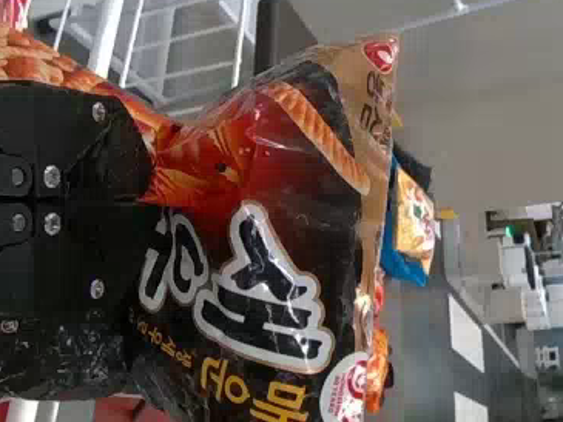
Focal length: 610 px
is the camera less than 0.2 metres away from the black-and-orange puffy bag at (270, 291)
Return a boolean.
true
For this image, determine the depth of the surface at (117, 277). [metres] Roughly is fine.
0.15 metres
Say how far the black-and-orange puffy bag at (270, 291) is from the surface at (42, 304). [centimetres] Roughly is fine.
4 centimetres
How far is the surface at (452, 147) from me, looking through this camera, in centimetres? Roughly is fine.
169 centimetres
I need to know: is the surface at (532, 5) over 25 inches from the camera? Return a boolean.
true
